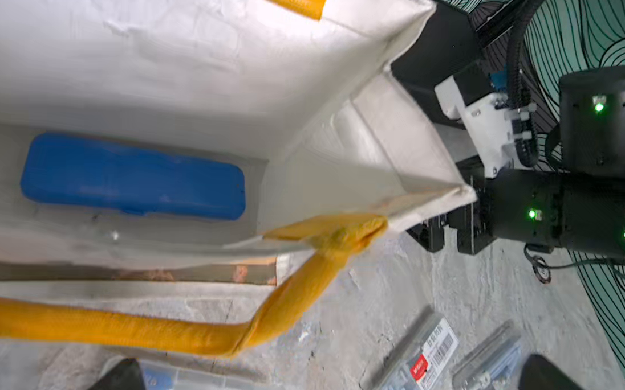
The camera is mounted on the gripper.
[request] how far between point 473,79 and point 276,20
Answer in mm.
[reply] 192
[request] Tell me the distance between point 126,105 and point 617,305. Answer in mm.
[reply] 787
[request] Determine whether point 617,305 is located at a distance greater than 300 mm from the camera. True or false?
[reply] True.
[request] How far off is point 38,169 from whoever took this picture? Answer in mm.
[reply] 274
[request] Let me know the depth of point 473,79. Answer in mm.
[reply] 312
